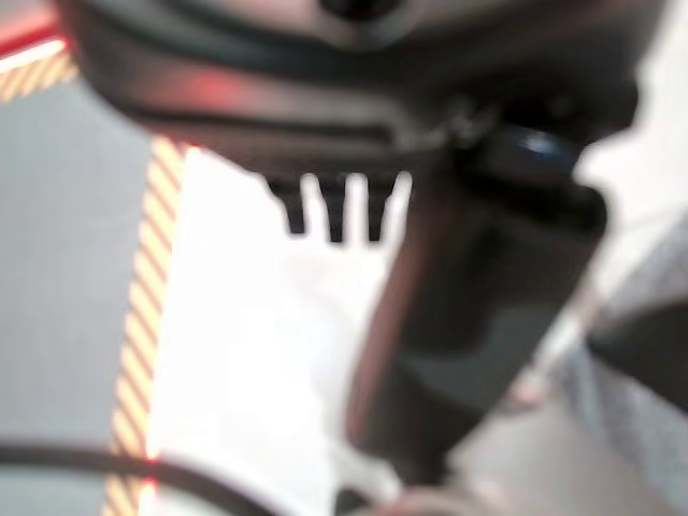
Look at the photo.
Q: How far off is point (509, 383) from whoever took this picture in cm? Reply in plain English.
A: That's 12.5 cm.
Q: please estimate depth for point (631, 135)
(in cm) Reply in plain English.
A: I'd say 39.6 cm.
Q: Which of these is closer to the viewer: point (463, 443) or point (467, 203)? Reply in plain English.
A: Point (467, 203) is closer to the camera.
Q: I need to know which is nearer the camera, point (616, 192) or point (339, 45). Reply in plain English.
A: That would be point (339, 45).
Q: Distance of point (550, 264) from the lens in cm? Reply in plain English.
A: The camera is 9.3 cm from point (550, 264).
